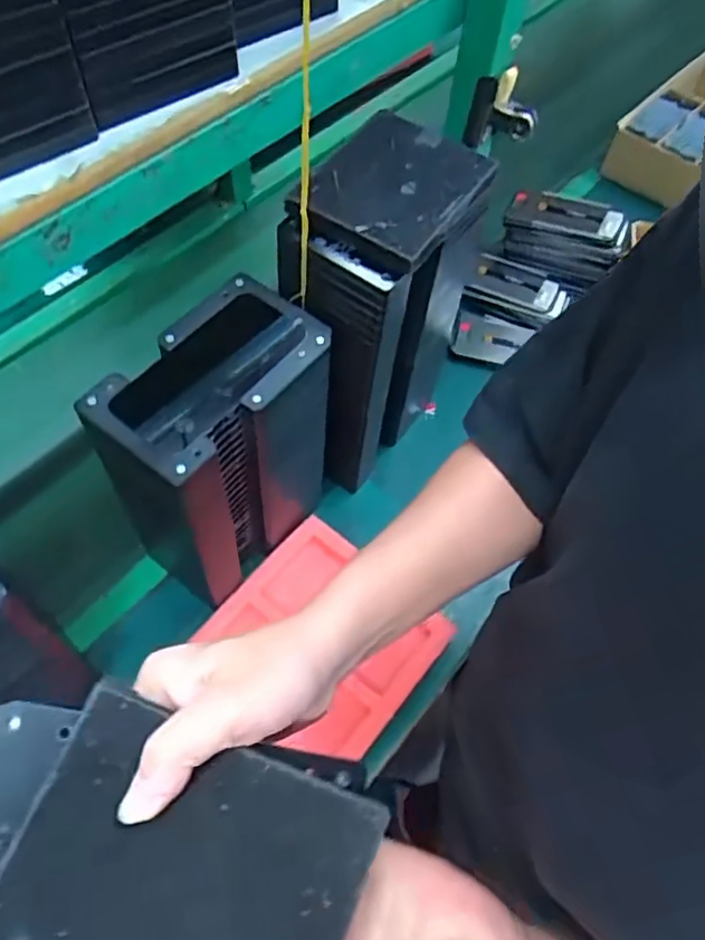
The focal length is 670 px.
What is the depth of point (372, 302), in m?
0.641
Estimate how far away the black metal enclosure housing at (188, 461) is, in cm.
64.8
